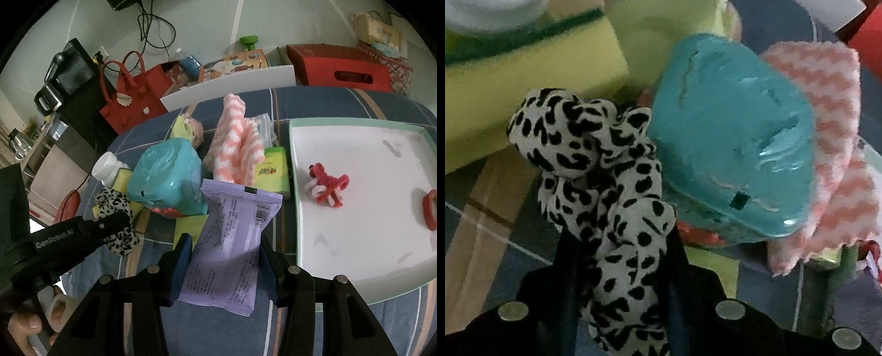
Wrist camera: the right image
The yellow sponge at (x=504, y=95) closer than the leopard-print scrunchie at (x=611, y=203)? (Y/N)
N

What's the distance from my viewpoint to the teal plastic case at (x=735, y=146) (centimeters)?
Depth: 14.9 cm.

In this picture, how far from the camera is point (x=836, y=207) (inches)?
Close to 8.8 in.

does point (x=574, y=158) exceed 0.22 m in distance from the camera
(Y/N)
N

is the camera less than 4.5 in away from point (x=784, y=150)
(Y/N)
N

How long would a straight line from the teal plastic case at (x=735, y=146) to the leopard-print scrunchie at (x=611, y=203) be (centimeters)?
roughly 6.4 cm

